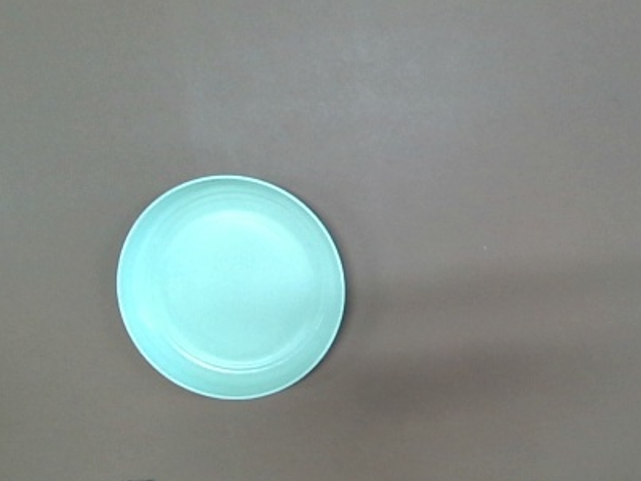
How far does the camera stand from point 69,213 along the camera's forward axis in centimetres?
58.2

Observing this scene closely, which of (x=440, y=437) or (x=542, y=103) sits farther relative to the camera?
(x=440, y=437)

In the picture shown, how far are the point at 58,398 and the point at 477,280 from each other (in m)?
0.408

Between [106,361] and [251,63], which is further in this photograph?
[106,361]

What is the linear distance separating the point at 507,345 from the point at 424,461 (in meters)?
0.135

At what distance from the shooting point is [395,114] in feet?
1.758

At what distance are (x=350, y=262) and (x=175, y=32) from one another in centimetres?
24.8

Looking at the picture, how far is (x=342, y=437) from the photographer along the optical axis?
57.3 centimetres

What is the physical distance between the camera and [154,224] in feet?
1.819

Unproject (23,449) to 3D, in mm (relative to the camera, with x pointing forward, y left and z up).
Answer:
(614, 284, -202)

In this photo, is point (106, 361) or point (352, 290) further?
point (106, 361)

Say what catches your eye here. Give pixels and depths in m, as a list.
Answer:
- green plate (230, 288): 0.567 m

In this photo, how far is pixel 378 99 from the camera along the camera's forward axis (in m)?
0.536

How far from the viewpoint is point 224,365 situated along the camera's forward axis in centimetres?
57.0

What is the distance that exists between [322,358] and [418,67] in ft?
0.891

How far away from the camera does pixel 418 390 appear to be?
0.559 metres

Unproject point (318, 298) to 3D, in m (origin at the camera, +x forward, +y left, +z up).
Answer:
(0.552, 0.000, -0.052)

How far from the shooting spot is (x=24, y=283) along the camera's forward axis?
1.952 ft
